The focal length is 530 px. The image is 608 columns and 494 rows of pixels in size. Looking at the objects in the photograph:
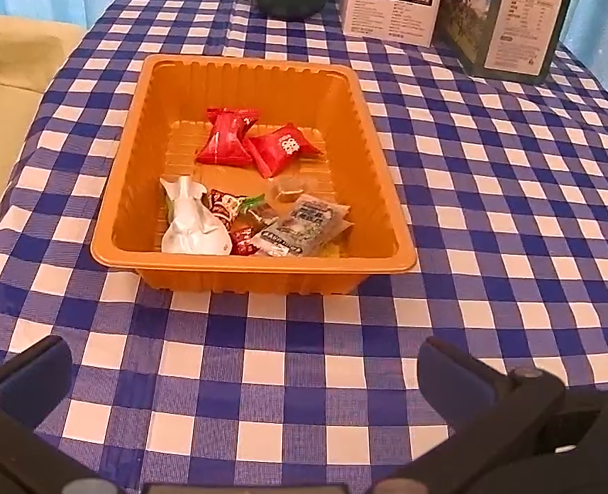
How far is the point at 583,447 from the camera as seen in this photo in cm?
6.8

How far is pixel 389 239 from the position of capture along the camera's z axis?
375 millimetres

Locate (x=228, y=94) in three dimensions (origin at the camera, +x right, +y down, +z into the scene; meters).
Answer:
(-0.075, -0.155, 0.518)

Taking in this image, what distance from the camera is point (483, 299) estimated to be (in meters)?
0.426

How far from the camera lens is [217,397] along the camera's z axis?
13.26 inches

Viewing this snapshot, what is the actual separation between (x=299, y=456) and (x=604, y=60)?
1.042m

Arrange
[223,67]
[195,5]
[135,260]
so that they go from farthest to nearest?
[195,5], [223,67], [135,260]

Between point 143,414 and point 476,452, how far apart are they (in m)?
0.289

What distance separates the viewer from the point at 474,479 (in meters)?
0.068

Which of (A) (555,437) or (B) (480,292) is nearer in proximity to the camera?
(A) (555,437)

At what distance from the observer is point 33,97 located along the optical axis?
1098mm

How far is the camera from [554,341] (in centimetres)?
40.4

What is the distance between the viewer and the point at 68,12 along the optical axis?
3.775 feet

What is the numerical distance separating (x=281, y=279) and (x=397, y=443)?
0.142 m

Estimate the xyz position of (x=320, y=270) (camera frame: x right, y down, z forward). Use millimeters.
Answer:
(11, 15, 344)

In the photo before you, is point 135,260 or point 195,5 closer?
point 135,260

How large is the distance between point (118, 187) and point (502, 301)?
32.1cm

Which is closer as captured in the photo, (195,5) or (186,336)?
(186,336)

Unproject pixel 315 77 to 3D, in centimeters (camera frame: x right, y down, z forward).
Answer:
(1.3, -17.2, 52.0)

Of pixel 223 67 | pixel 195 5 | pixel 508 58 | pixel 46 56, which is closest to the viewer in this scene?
pixel 223 67

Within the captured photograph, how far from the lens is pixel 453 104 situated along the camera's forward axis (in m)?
0.628

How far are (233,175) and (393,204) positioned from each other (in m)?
0.164

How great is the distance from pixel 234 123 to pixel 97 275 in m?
0.193
